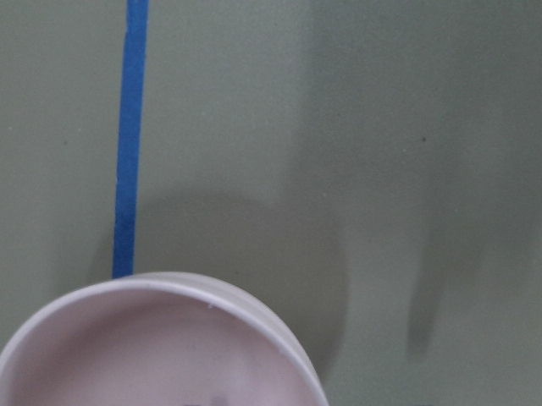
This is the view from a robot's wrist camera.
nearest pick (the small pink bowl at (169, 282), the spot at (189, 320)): The small pink bowl at (169, 282)
